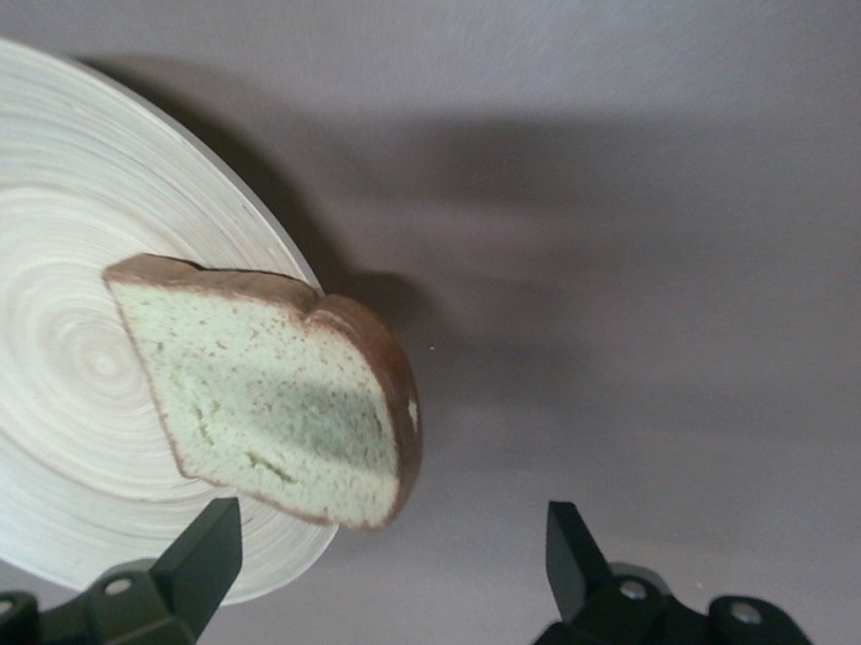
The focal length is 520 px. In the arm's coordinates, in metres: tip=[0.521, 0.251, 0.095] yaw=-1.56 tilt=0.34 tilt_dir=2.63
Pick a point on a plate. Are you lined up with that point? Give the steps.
Plate: at (105, 182)
Where the gripper would land: (419, 448)
Offset right in the picture ≈ -0.144 m
Offset up in the picture ≈ 0.090 m
Picture right, in the arm's axes = (cos(yaw), sin(yaw)) = (cos(-1.56), sin(-1.56)) = (0.011, -1.000)
Picture up, in the arm's axes = (-sin(yaw), cos(yaw)) = (1.000, 0.011)
Move = offset right * picture right + offset up * picture up = -0.144 * (0.011, -1.000) + 0.090 * (1.000, 0.011) = (0.088, 0.145) m
Target = tip + move = (0.521, 0.251) + (0.088, 0.145) = (0.609, 0.396) m
Length of the move = sqrt(0.088^2 + 0.145^2) = 0.170 m
Lined up (within 0.02 m)? 0.170 >= 0.02, so no
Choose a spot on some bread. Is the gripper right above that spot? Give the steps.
Bread: at (283, 386)
Where the gripper would land: (419, 448)
Offset right in the picture ≈ -0.056 m
Offset up in the picture ≈ 0.017 m
Picture right, in the arm's axes = (cos(yaw), sin(yaw)) = (cos(-1.56), sin(-1.56)) = (0.011, -1.000)
Picture up, in the arm's axes = (-sin(yaw), cos(yaw)) = (1.000, 0.011)
Move = offset right * picture right + offset up * picture up = -0.056 * (0.011, -1.000) + 0.017 * (1.000, 0.011) = (0.016, 0.056) m
Target = tip + move = (0.521, 0.251) + (0.016, 0.056) = (0.537, 0.307) m
Length of the move = sqrt(0.016^2 + 0.056^2) = 0.058 m
Lined up (within 0.02 m)? 0.058 >= 0.02, so no
